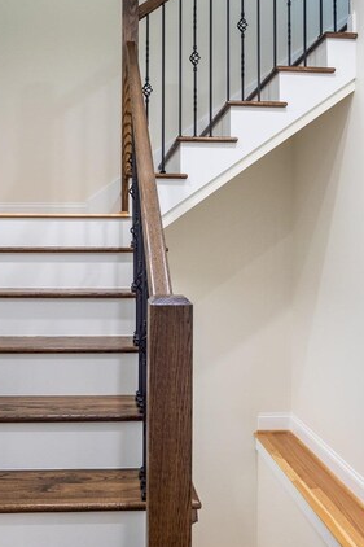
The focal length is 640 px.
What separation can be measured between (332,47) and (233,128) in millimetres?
590

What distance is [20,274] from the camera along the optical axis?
275 cm

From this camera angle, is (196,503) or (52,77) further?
(52,77)

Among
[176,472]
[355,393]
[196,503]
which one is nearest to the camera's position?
[176,472]

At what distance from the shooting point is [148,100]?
13.4 ft

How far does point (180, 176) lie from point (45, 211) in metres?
1.51

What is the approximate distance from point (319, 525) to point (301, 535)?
0.32 metres

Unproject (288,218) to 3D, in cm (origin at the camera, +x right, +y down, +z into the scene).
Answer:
(66, -35, 409)

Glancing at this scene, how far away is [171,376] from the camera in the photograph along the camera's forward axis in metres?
1.29

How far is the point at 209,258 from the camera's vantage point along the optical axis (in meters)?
4.04

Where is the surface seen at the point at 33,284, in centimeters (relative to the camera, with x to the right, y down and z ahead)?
(-65, 4, 275)

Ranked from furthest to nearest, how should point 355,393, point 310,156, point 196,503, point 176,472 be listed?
point 310,156
point 355,393
point 196,503
point 176,472

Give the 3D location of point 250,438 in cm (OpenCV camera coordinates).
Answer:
(41, 100, 407)

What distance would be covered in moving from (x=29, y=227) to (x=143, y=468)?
1.48 metres

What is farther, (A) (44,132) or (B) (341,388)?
(A) (44,132)

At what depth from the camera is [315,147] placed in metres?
3.62

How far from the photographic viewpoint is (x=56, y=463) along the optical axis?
2.04 m

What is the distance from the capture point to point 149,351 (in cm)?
129

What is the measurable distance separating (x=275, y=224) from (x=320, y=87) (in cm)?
118

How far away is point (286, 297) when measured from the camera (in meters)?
4.11

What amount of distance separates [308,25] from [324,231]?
165 cm

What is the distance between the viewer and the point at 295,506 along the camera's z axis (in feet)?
10.7

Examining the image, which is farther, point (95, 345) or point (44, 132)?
point (44, 132)
